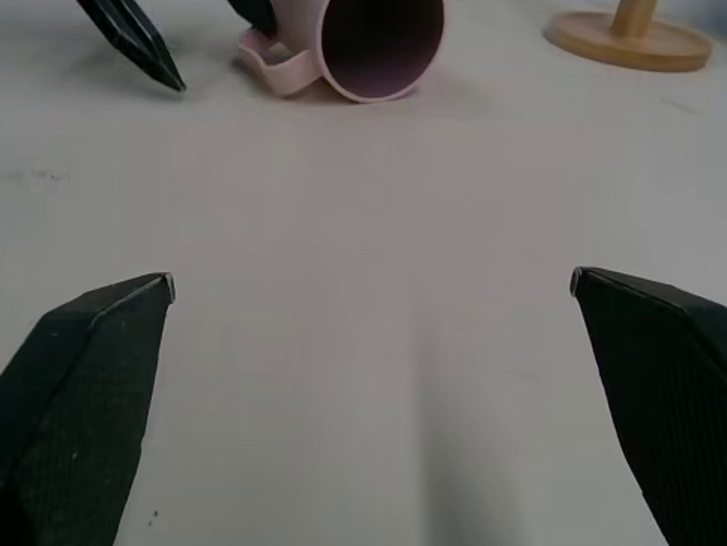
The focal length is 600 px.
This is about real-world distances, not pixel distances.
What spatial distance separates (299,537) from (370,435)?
0.032 meters

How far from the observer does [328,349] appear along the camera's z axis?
17.8 centimetres

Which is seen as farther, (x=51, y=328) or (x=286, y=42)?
(x=286, y=42)

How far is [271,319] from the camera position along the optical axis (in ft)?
0.611

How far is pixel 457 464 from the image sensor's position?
5.89 inches

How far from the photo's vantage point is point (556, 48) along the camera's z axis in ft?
1.462

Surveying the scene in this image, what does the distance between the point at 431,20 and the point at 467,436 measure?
24.6 centimetres

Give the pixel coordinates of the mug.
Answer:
[359,15]

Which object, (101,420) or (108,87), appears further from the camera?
(108,87)

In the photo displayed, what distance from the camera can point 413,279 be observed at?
207 mm

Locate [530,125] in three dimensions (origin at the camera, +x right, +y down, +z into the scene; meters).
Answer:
(0.092, -0.081, 0.323)

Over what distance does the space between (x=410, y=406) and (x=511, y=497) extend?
34mm

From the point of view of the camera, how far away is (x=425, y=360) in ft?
0.581

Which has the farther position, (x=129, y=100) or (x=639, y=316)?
(x=129, y=100)

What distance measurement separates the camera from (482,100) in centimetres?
34.9

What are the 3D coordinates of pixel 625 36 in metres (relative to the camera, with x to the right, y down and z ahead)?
(0.203, -0.183, 0.451)

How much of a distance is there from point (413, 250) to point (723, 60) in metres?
0.373

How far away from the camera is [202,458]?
14.5 cm
